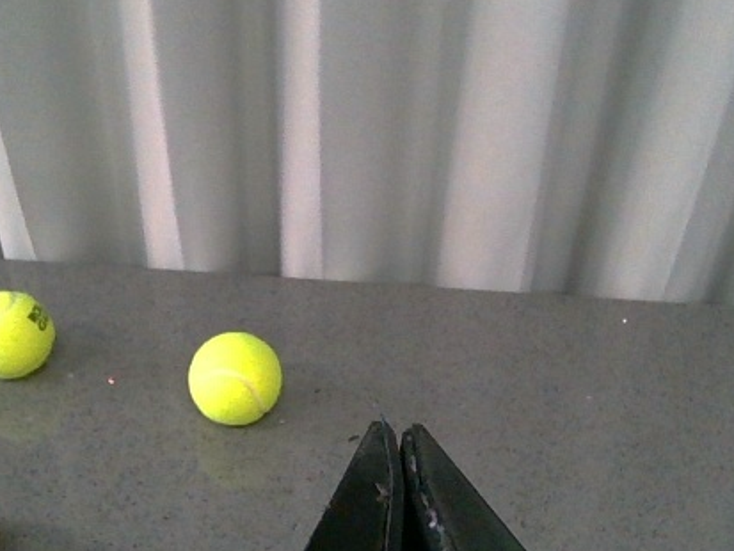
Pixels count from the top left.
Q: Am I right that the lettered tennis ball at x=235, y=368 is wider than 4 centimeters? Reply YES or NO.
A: YES
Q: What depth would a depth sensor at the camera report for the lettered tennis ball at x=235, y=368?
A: 49.6 centimeters
